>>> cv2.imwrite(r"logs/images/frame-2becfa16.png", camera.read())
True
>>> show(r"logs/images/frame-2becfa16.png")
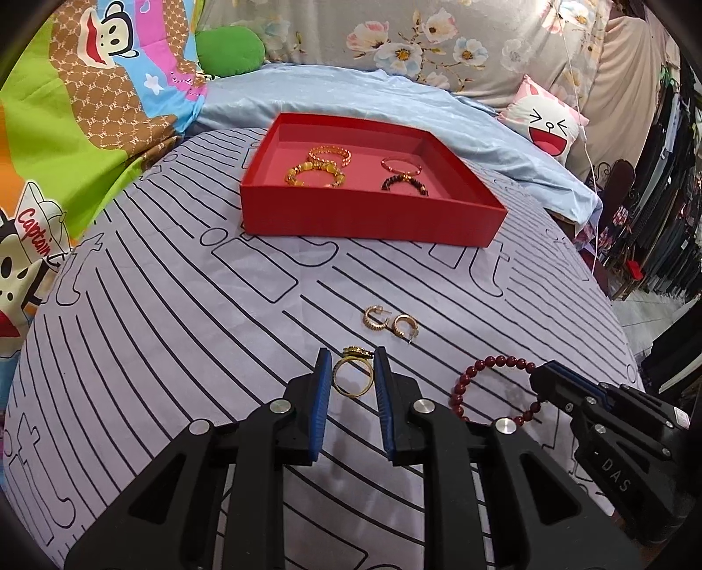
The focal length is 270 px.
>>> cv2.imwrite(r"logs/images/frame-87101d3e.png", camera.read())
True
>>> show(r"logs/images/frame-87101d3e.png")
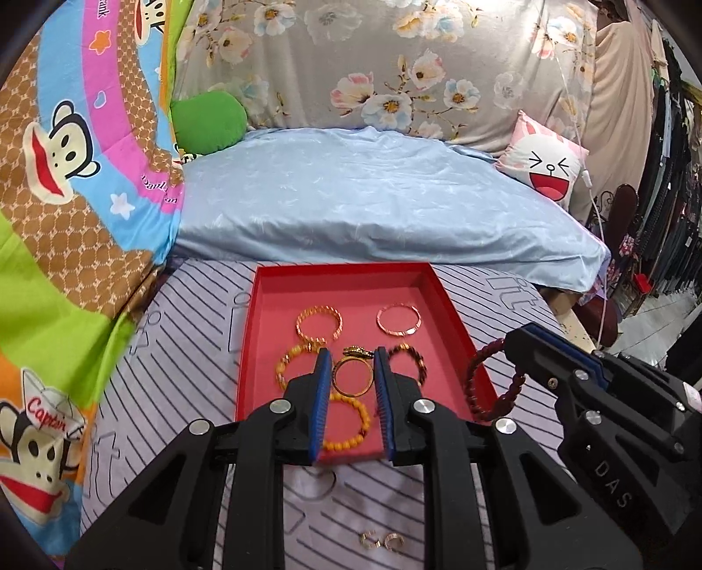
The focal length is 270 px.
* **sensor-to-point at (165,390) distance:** 9.5 inches
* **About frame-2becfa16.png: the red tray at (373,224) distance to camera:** 8.7 inches
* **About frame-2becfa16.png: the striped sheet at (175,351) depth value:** 5.6 inches
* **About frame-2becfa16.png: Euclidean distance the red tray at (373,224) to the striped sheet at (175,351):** 7.0 inches
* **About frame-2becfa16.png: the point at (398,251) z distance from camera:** 9.2 inches
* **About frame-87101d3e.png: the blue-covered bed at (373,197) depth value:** 22.1 inches
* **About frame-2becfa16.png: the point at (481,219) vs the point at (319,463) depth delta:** 4.3 inches
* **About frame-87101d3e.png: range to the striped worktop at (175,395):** 9.4 inches
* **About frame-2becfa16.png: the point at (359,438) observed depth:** 5.1 inches
